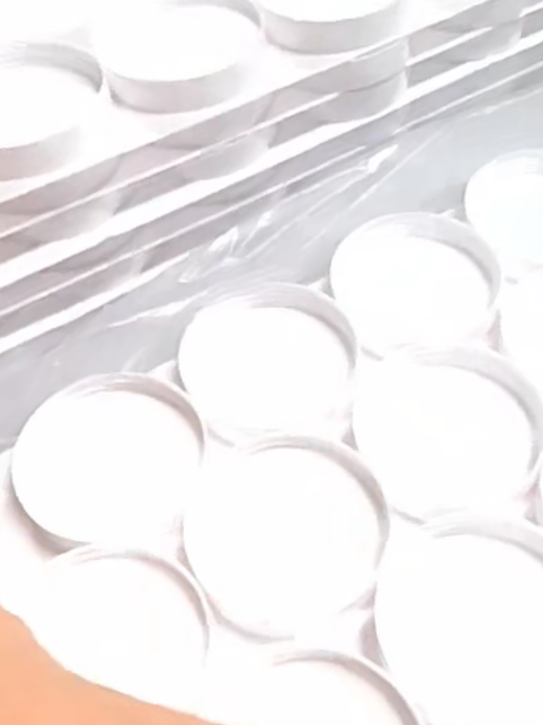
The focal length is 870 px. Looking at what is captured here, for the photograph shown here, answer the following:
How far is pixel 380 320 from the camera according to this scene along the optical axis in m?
0.401

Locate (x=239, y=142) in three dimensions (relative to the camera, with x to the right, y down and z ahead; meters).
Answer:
(-0.015, -0.103, 0.406)

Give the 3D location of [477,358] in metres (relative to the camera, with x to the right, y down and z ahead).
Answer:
(0.088, -0.002, 0.371)

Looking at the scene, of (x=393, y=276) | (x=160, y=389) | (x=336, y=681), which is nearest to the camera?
(x=336, y=681)

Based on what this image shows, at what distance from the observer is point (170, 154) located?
0.397 metres

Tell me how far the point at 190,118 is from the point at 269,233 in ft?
0.209

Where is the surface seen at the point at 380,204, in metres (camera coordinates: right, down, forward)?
(0.054, -0.077, 0.426)

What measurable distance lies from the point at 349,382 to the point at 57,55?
0.658ft

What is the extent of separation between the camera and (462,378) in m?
0.377

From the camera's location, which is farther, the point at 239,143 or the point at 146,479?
the point at 239,143

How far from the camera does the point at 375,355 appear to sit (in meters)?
0.393

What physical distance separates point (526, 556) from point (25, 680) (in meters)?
0.194

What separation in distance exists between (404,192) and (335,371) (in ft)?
0.349

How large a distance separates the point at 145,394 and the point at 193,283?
58 millimetres

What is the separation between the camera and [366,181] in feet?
1.400

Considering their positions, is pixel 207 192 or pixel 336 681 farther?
pixel 207 192

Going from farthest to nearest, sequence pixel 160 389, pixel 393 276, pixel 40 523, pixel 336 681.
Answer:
1. pixel 393 276
2. pixel 160 389
3. pixel 40 523
4. pixel 336 681

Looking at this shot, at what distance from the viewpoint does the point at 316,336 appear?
1.296ft

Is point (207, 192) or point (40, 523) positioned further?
point (207, 192)

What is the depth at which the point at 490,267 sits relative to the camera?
407mm

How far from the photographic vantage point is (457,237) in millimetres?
417

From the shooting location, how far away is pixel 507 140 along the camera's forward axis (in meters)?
0.438

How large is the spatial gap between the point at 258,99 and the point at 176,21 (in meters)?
0.071
